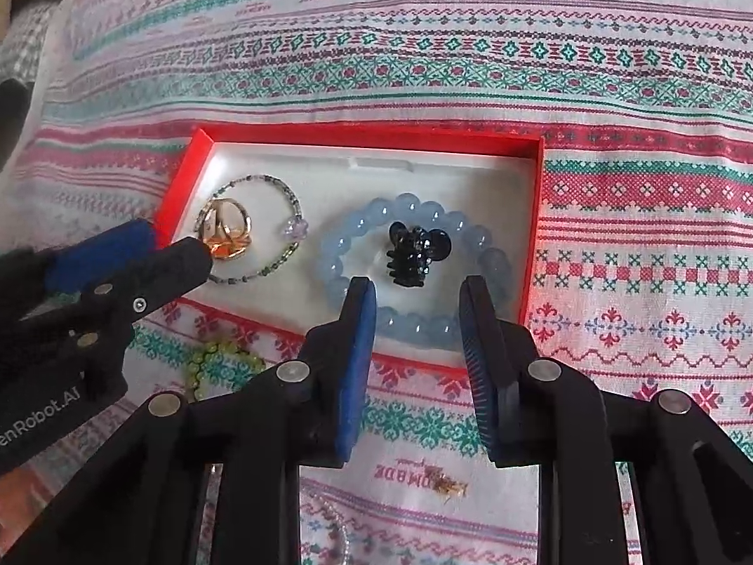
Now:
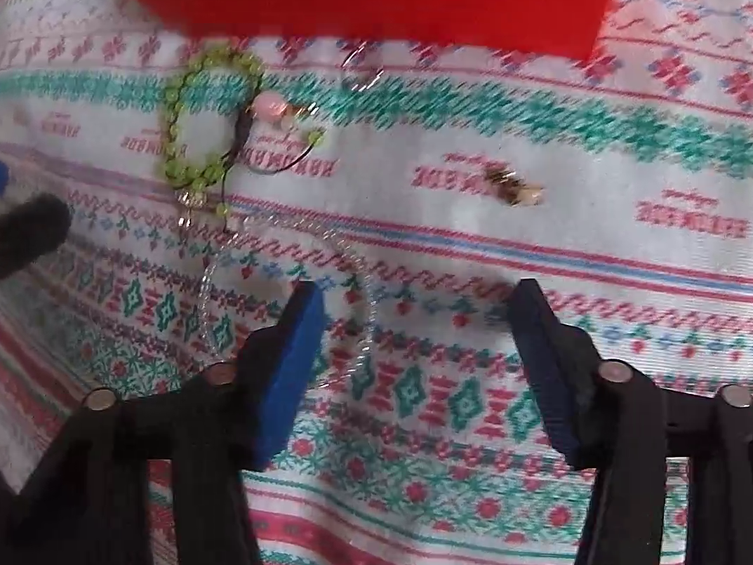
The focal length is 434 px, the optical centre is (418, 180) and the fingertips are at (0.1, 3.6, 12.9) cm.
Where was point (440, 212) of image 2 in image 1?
[394, 496]
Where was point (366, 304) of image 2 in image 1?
[343, 542]
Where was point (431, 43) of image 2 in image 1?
[393, 367]
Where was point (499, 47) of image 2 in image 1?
[444, 375]
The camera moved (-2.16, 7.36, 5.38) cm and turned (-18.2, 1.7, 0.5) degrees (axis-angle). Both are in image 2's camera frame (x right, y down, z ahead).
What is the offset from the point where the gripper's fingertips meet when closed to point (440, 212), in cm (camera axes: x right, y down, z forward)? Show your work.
In image 1: (394, 496)
Lens distortion: too large to triangulate
Depth ≈ 13.5 cm
Right of the camera = (x − centre x) × depth / focal length = (440 − 418) × 13.5 / 434 = 0.7 cm
Down from the camera = (y − centre y) × depth / focal length = (212 − 180) × 13.5 / 434 = 1.0 cm
From the fingertips = (right, down, depth) − fingertips = (0.7, 1.0, 13.5) − (0.1, 3.6, 12.9) = (0.6, -2.6, 0.6) cm
Is that point where the fingertips would close? no
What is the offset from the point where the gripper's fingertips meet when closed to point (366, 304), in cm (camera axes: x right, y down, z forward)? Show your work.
In image 1: (343, 542)
Lens distortion: too large to triangulate
Depth ≈ 13.4 cm
Right of the camera ≈ -1.6 cm
Down from the camera ≈ 4.0 cm
From the fingertips = (right, down, depth) − fingertips = (-1.6, 4.0, 13.4) − (0.1, 3.6, 12.9) = (-1.7, 0.4, 0.5) cm
Is that point where the fingertips would close? yes
